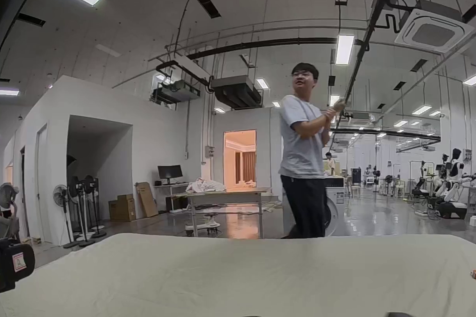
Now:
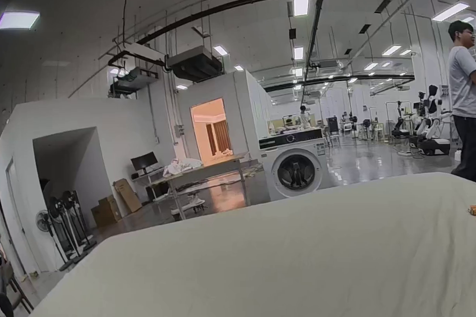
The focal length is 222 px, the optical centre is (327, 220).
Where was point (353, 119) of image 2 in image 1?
[377, 173]
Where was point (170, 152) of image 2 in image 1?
[197, 169]
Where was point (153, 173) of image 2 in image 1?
[176, 185]
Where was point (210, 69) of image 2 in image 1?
[249, 100]
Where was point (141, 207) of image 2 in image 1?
[157, 214]
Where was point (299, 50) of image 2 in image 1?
[336, 97]
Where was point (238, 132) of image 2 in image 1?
[265, 166]
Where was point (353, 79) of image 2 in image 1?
[382, 134]
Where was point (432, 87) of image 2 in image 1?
[456, 150]
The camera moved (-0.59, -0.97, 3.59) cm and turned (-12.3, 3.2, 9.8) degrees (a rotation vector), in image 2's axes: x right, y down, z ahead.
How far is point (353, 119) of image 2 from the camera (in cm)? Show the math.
Match in image 1: (377, 173)
Lens distortion: too large to triangulate
Depth by eye ≈ 695.2 cm
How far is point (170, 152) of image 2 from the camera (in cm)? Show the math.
Match in image 1: (197, 169)
Lens distortion: too large to triangulate
Depth by eye ≈ 516.2 cm
